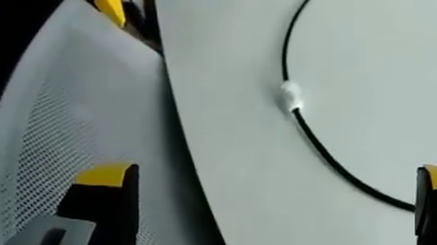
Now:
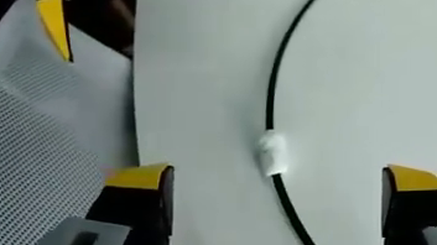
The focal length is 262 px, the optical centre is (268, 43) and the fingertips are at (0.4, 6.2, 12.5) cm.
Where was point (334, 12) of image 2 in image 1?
[325, 7]
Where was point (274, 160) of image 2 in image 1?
[293, 99]
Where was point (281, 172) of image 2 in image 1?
[299, 107]
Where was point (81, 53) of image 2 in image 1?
[120, 44]
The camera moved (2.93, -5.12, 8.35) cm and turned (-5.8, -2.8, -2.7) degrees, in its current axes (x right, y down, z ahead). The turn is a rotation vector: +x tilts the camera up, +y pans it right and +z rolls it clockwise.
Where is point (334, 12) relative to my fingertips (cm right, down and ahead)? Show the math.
Match in image 1: (325, 7)
Lens distortion: small
Corrected for the turn = (325, 7) rotated by (5.8, 2.8, 2.7) degrees = (342, -18)
Shift in y = -18 − 12 = -30 px
Pixels from centre = -18 − 43 = -61 px
Depth = (focal length × move down − pixels from centre × move ahead) / shift = (262 × (-5.12) − (-61) × 8.35) / (-30) = (-1341.44 − (-509.35)) / (-30) = -832.09 / (-30) = 27.7 cm
Right of the camera ≈ 7.2 cm
Down from the camera ≈ -3.3 cm
From the fingertips = (right, down, depth) − fingertips = (7.2, -3.3, 27.7) − (0.4, 6.2, 12.5) = (6.8, -9.5, 15.2) cm
Would closing now pinch that exact spot? no
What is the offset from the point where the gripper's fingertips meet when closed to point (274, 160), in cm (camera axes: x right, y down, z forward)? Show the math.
Match in image 1: (293, 99)
Lens distortion: too large to triangulate
Estimated depth ≈ 16.5 cm
Right of the camera ≈ 0.4 cm
Down from the camera ≈ 8.0 cm
From the fingertips = (right, down, depth) − fingertips = (0.4, 8.0, 16.5) − (0.4, 6.2, 12.5) = (0.0, 1.8, 4.0) cm
Would closing now pinch that exact spot? no
